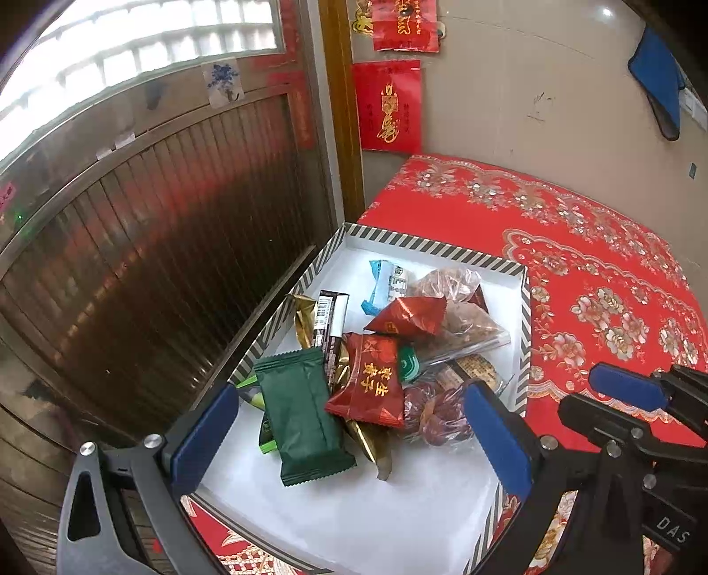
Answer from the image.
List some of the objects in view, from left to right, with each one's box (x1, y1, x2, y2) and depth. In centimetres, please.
- green snack packet: [236, 375, 277, 454]; 19.8 cm
- green snack packet: [254, 348, 356, 486]; 16.6 cm
- gold foil wrapper: [292, 295, 392, 481]; 16.3 cm
- red snack packet: [325, 333, 404, 428]; 18.0 cm
- red snack packet: [353, 60, 422, 154]; 52.7 cm
- blue and white packet: [361, 260, 410, 316]; 27.1 cm
- red snack packet: [364, 297, 447, 339]; 18.7 cm
- green snack packet: [398, 345, 420, 383]; 21.1 cm
- clear plastic snack bag: [400, 355, 514, 446]; 16.6 cm
- clear plastic snack bag: [406, 268, 488, 311]; 24.8 cm
- clear plastic snack bag: [413, 301, 511, 370]; 19.5 cm

